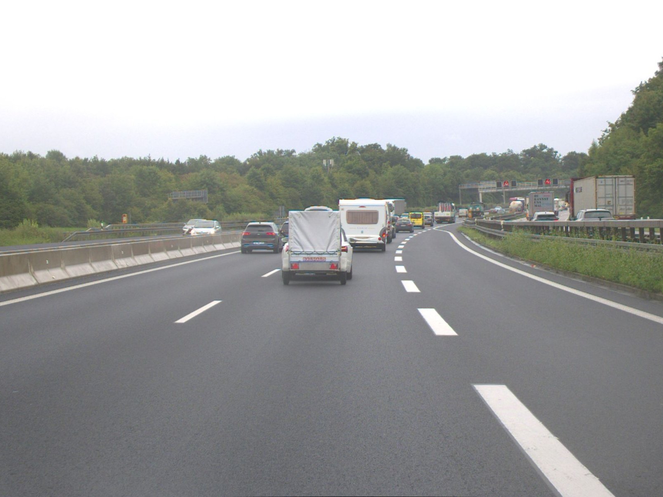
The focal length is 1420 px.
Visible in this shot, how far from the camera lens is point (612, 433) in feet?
34.5

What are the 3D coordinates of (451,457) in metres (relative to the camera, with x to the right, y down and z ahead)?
(0.78, 1.36, 9.30)

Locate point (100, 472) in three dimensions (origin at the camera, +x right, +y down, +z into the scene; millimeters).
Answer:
(-1415, 1365, 8715)

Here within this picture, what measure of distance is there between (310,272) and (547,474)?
25695 millimetres

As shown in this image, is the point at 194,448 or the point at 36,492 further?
the point at 194,448

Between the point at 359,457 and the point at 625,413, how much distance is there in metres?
3.08

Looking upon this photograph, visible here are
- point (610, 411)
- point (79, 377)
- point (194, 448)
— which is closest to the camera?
point (194, 448)

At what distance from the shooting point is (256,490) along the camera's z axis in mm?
8128

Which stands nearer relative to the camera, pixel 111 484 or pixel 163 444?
pixel 111 484

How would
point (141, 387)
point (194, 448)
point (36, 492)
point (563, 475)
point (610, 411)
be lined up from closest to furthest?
1. point (36, 492)
2. point (563, 475)
3. point (194, 448)
4. point (610, 411)
5. point (141, 387)

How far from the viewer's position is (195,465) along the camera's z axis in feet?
29.3

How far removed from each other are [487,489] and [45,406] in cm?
482

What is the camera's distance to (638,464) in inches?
356

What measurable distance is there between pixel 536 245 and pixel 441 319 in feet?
119

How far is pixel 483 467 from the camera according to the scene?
29.3ft

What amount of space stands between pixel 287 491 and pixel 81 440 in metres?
2.44

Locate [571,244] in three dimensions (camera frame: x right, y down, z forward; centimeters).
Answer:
(783, -12, 4620)

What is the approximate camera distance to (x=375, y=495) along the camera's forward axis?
798cm

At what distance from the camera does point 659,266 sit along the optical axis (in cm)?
3030

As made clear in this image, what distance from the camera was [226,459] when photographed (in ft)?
30.6

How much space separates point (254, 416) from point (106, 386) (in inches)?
99.6

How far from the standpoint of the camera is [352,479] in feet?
28.0

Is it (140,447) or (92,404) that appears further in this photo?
(92,404)
